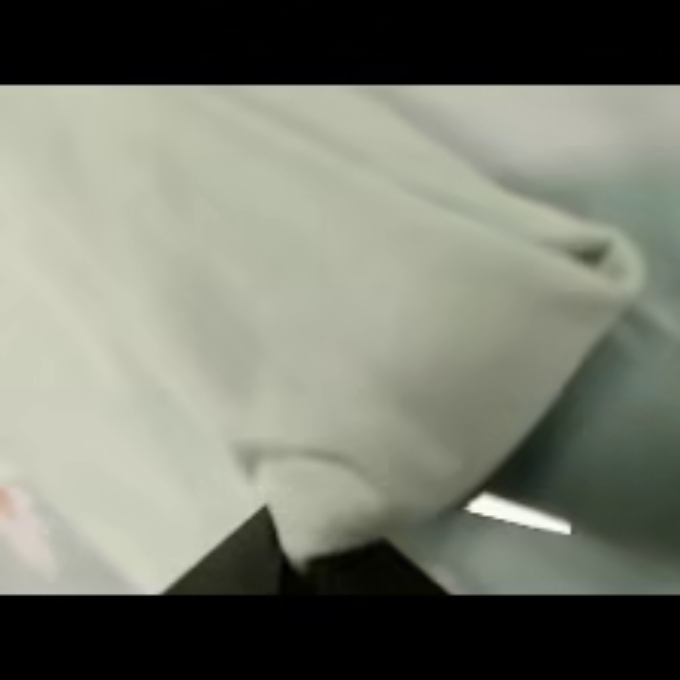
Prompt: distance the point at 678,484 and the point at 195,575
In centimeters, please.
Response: 9.0

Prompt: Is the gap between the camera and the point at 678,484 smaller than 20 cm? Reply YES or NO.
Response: YES

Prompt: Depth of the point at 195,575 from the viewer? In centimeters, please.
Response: 13.9

